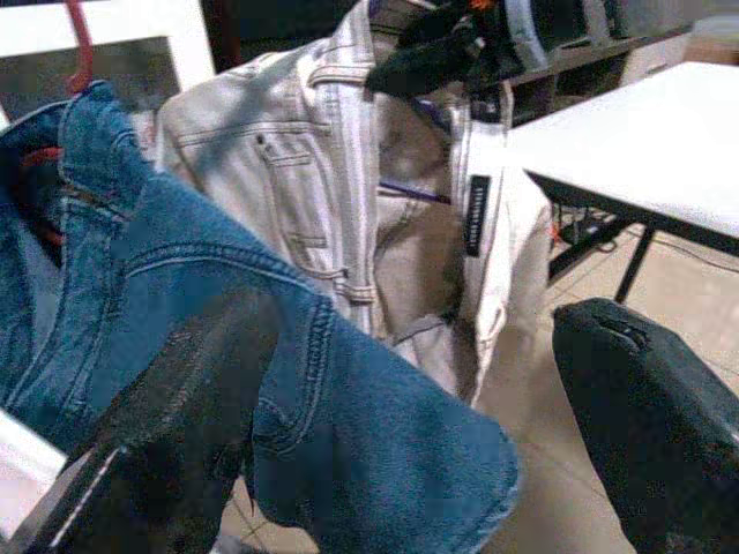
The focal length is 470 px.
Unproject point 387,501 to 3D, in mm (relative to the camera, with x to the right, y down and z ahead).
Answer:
(7, 104, 218)

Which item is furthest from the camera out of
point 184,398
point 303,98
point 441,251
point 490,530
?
point 441,251

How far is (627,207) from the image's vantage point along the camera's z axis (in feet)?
1.42

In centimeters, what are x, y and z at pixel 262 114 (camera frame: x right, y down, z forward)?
(-8.3, -12.5, 35.3)

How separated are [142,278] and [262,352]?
169 mm

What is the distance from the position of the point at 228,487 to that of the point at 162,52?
31.63 inches

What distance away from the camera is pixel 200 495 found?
69mm

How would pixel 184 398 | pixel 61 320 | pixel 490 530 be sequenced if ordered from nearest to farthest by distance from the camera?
pixel 184 398, pixel 490 530, pixel 61 320

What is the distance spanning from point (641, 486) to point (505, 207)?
29.3 centimetres

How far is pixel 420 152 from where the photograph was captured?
1.240 ft

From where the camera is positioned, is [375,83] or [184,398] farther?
[375,83]

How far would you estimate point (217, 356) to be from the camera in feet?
0.24

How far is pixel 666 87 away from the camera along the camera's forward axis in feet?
2.52

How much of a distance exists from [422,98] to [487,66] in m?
0.08

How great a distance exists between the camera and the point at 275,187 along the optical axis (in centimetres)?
37.1

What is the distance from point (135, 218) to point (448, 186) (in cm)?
24.1

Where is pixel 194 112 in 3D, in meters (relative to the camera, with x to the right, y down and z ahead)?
(-0.145, -0.137, 0.379)

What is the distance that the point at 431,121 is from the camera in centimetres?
35.9

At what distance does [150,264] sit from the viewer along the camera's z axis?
0.23 m

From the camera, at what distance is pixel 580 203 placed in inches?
18.22

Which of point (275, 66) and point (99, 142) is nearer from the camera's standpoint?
point (99, 142)

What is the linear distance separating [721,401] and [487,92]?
0.32 meters

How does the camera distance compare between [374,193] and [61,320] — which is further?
[374,193]
